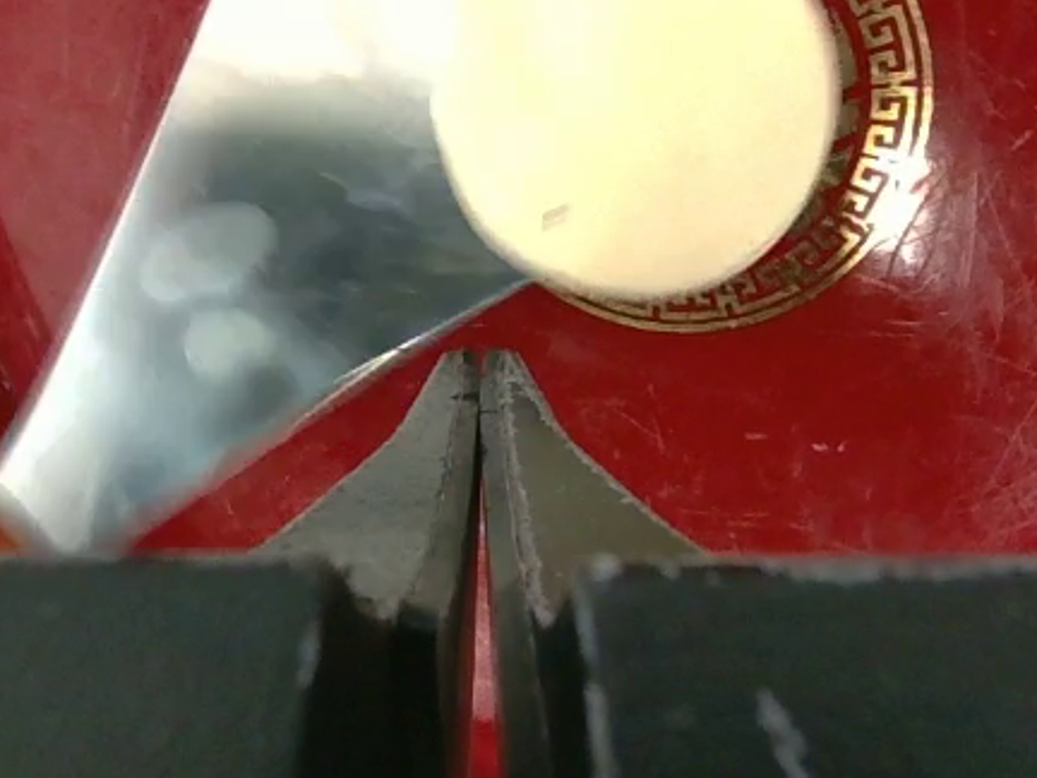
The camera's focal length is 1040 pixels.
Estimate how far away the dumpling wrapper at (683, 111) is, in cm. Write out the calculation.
True size ≈ 5.4 cm
Edges: (454, 35), (827, 160)
Apparent size = sqrt((827 - 454)^2 + (160 - 35)^2) = 393 px
Distance from the camera = focal length * true size / apparent size = 1040 * 5.4 / 393 = 14.3 cm
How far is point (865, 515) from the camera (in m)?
0.163
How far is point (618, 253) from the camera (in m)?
0.139
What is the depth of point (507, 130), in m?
0.146
